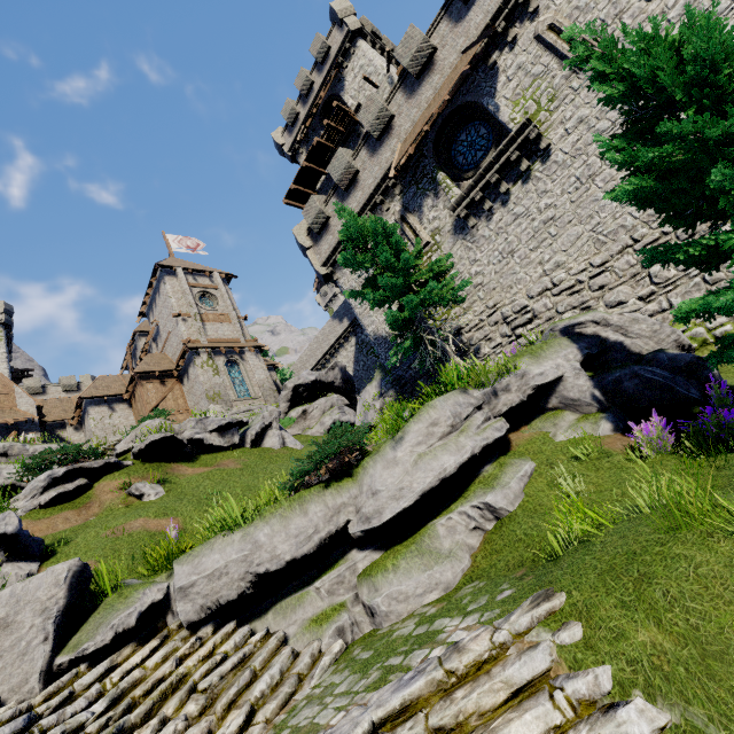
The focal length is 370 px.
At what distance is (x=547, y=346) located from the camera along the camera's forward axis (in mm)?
9031

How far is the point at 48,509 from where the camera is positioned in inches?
456

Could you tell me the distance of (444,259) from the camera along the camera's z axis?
1379cm

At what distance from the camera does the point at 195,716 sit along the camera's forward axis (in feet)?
15.4

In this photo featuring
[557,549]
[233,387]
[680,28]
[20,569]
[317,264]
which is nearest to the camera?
[557,549]

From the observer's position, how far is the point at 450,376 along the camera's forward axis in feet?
27.7

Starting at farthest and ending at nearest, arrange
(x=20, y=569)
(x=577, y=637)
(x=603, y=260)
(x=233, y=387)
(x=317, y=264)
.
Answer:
(x=233, y=387) > (x=317, y=264) > (x=603, y=260) > (x=20, y=569) > (x=577, y=637)

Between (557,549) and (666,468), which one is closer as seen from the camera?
(557,549)

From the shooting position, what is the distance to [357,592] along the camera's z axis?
6605 mm

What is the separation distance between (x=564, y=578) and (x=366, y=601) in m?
3.57

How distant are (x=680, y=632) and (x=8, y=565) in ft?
39.6

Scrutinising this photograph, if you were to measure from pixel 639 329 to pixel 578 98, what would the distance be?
953 centimetres

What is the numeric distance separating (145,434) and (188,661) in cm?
1166

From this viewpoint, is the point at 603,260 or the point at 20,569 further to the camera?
the point at 603,260

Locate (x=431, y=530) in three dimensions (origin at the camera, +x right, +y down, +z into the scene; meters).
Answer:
(1.17, 2.95, 6.62)

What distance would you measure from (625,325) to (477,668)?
28.3ft

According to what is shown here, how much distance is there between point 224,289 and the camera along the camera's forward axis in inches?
1352

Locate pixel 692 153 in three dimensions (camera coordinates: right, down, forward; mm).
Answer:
(4298, -2828, 4852)

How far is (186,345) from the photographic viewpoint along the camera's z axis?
93.2ft

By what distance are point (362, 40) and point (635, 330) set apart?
97.9ft

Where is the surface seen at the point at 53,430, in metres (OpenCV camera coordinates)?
(-24.01, 4.87, 28.09)

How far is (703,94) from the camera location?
4816 millimetres

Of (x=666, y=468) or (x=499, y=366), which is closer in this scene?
(x=666, y=468)
